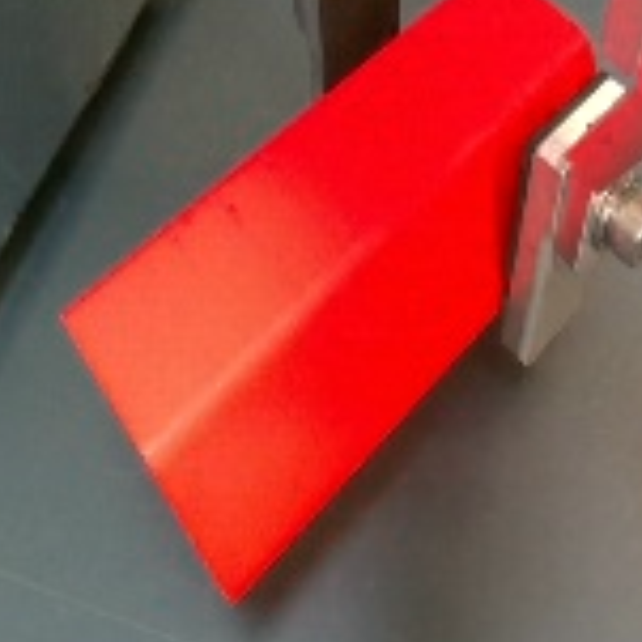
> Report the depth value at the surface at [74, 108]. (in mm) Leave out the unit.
182
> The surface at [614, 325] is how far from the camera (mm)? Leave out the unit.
150
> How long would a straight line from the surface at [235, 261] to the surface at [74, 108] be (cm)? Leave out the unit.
8.9
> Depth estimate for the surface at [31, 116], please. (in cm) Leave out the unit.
17.4
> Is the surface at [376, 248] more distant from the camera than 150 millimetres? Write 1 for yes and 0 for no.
0
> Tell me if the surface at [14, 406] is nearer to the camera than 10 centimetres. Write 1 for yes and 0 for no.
0
